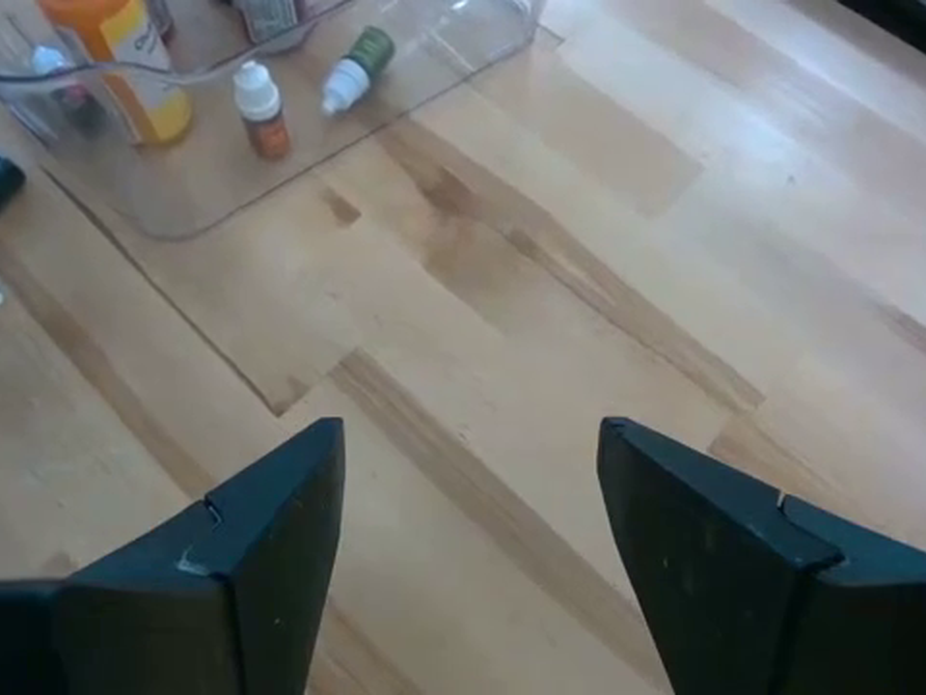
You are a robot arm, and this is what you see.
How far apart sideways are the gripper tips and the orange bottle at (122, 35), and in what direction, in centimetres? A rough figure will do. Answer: left by 13
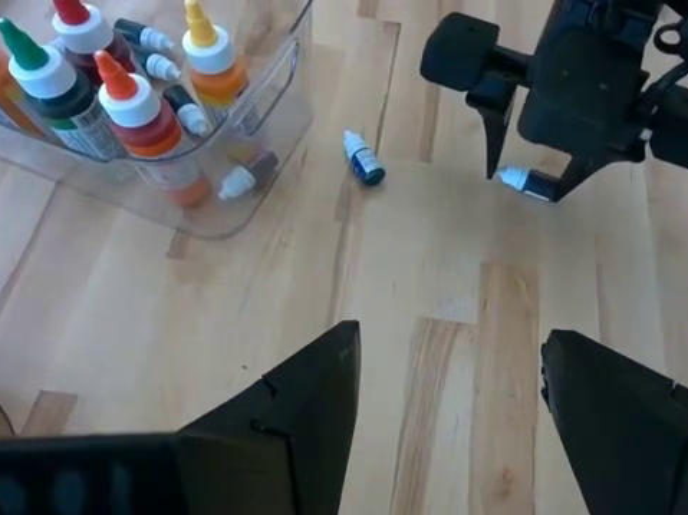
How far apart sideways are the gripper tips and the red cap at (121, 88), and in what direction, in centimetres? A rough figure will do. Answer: left by 17
